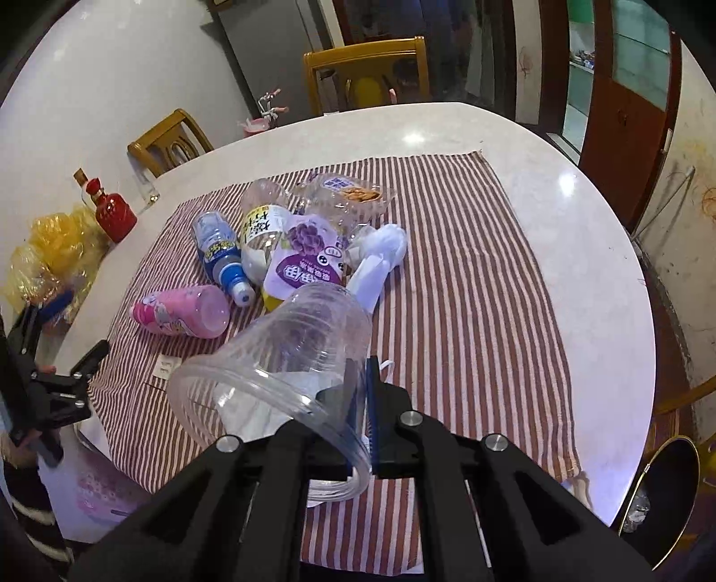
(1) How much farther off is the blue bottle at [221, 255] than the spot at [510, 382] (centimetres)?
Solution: 8.5
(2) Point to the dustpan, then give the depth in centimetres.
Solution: Not in frame
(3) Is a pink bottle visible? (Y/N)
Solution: Y
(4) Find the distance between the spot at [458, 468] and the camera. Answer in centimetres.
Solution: 5.8
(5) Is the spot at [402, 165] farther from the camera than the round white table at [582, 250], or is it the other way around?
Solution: spot at [402, 165]
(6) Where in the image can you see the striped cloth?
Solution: [470, 278]
